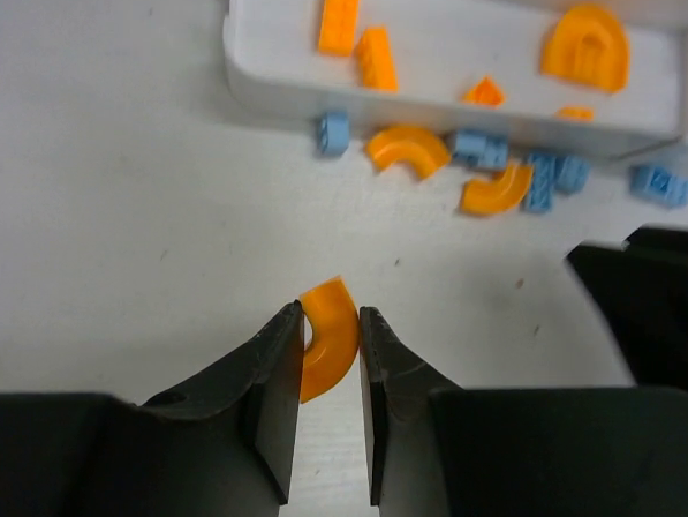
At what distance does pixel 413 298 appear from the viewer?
22.9 cm

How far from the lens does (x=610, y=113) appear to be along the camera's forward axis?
0.253 metres

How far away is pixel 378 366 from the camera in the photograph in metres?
0.093

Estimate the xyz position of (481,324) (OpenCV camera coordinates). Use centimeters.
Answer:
(7.3, 3.5, 23.6)

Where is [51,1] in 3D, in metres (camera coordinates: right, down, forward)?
(-0.127, -0.111, 0.199)

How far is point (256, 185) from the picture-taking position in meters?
0.214

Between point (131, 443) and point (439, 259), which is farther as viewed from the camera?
point (439, 259)

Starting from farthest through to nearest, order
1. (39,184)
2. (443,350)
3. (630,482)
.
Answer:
(443,350) > (39,184) > (630,482)

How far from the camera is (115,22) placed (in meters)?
0.204

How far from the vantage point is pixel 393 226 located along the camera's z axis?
0.228 metres

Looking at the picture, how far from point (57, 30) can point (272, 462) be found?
208mm

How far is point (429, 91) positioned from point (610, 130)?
0.295ft

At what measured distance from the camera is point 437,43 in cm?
23.3

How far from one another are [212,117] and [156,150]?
0.030 metres

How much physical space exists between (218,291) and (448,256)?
0.381 ft

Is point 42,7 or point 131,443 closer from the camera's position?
point 131,443

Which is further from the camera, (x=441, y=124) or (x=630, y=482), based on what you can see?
(x=441, y=124)

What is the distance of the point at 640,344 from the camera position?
0.530ft

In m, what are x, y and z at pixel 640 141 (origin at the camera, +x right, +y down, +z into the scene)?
(0.151, -0.060, 0.225)

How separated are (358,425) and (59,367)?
137mm

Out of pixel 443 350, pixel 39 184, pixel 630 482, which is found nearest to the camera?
pixel 630 482

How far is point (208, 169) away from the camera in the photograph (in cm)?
21.0

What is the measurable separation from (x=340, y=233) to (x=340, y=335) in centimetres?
8.2
